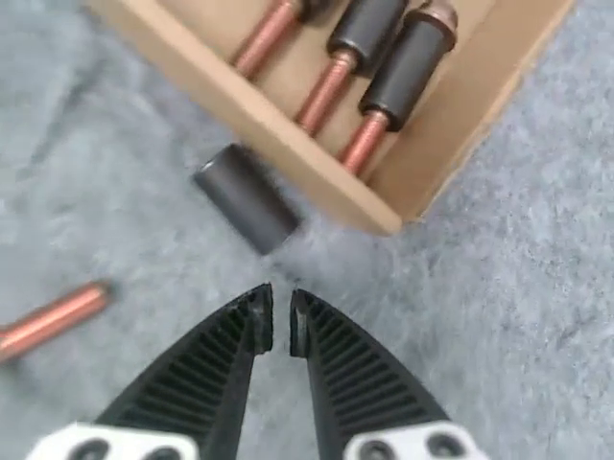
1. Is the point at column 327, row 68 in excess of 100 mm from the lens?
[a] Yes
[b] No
a
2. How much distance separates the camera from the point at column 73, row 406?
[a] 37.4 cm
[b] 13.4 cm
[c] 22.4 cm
b
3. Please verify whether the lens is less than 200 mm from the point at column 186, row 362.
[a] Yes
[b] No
a
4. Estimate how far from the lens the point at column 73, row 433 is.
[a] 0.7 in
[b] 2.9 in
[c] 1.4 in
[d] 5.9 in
b
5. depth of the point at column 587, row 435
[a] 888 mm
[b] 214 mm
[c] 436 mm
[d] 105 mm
b
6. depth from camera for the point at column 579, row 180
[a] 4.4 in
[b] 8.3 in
b
